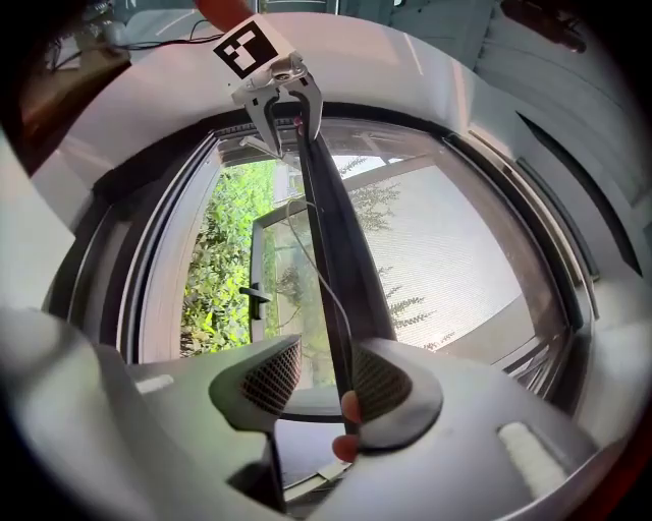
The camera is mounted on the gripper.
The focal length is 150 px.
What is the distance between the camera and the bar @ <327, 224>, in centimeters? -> 13.8
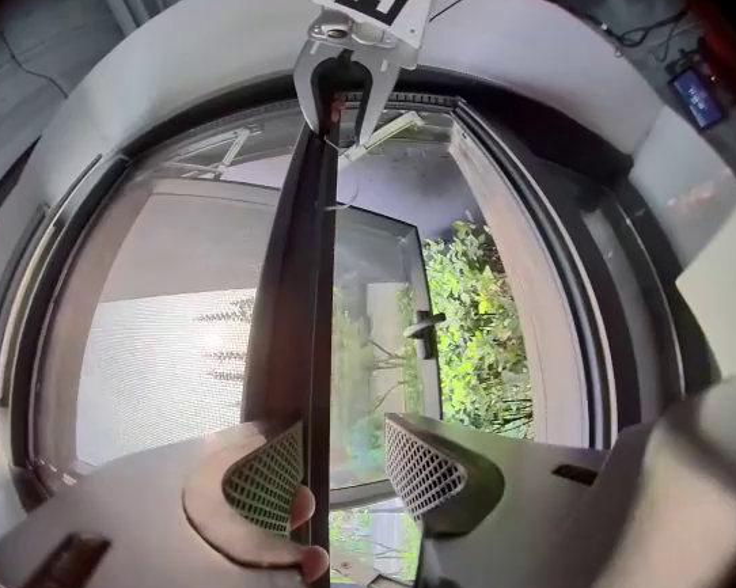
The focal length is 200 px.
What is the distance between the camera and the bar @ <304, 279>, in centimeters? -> 11.8
